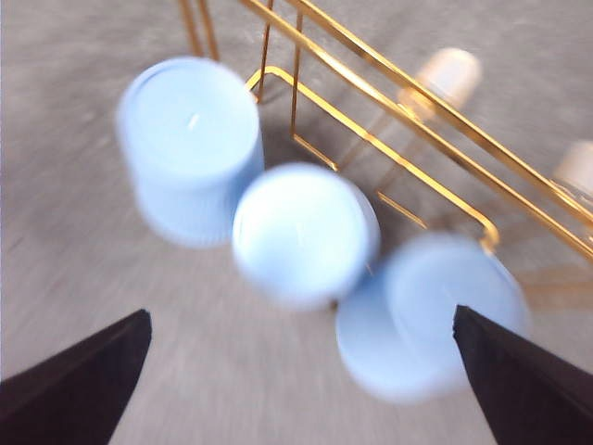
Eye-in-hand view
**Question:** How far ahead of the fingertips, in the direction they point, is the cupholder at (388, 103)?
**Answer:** Approx. 58 mm.

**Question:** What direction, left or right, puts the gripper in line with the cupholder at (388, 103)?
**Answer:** Right.

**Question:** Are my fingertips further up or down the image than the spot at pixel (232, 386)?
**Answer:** Up.

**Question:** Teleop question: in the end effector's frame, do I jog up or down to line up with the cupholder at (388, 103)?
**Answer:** Up.

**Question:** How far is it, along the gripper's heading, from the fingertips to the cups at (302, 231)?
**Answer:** Approx. 57 mm.

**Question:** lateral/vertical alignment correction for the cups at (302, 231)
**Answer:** Left: 1 mm, then up: 5 mm.

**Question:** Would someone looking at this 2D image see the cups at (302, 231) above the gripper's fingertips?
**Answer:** Yes.

